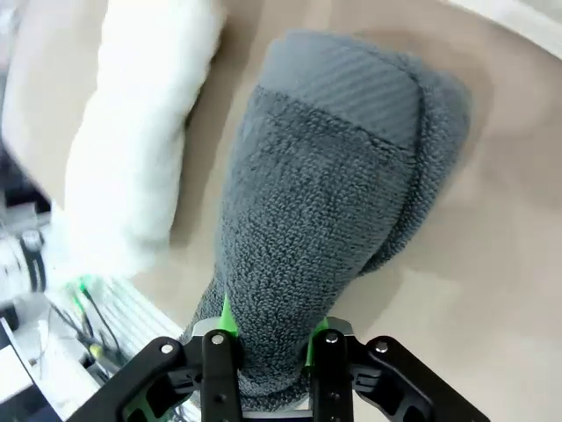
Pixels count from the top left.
(1) What distance separates the point at [474, 331] from the camera? Answer in a sentence.
Solution: The camera is 17.3 cm from the point at [474, 331].
(2) please estimate depth for the grey towel at [334, 193]
Tell me briefly.
Solution: Roughly 9.5 cm from the viewpoint.
(3) Say the depth of the point at [503, 59]. Tell me briefly.
Solution: 13.1 cm.
(4) Please compute the straight-line distance between the grey towel at [334, 193] and the point at [115, 236]. Tell me briefly.
Solution: Somewhere around 16.4 cm.
